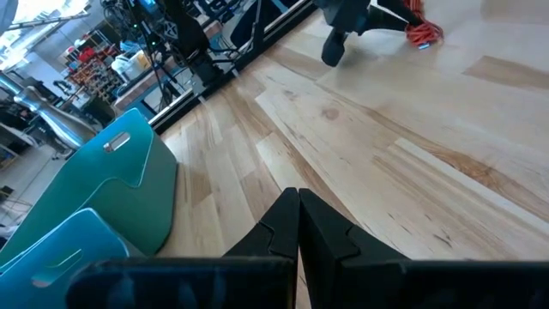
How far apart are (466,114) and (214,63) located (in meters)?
0.60

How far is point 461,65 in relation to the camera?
0.979 feet

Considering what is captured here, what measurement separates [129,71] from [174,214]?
5.771 ft

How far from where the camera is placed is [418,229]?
0.21 metres

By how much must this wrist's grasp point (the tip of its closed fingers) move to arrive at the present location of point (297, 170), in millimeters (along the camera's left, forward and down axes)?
(-15, 225, -3)

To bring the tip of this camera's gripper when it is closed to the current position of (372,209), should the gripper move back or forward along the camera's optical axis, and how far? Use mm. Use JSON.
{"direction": "forward", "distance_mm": 135}

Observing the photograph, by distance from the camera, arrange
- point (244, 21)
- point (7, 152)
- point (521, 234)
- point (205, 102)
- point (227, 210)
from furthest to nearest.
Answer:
point (7, 152) → point (244, 21) → point (205, 102) → point (227, 210) → point (521, 234)

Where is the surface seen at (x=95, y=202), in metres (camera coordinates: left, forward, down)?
(0.196, 0.299, 0.050)

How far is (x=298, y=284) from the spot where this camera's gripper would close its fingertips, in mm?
154

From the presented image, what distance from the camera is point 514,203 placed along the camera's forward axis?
18.7cm

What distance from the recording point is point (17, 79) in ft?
1.70

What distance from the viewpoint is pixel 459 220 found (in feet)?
0.66

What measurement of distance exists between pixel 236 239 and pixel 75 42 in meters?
5.04

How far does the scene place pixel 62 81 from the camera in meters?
4.19

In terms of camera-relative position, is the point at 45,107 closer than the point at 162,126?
Yes

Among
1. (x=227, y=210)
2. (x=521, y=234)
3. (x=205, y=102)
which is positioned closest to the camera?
(x=521, y=234)

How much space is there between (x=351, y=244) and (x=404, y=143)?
0.24m

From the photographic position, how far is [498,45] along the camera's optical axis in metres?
0.29

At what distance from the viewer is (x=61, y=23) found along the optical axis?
152.87 inches

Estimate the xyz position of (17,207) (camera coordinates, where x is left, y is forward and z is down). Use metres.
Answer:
(3.607, 3.830, 0.701)

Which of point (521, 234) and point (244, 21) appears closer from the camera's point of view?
point (521, 234)

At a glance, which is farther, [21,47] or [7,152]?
[7,152]

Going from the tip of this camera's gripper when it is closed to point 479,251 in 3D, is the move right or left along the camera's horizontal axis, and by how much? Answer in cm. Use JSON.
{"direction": "right", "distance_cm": 12.3}

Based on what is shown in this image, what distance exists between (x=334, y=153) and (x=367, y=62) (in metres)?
0.18

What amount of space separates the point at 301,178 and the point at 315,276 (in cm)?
24.2

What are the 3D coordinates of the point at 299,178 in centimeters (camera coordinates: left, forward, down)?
(-2.7, 32.2, 2.4)

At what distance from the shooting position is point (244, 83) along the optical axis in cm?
63.6
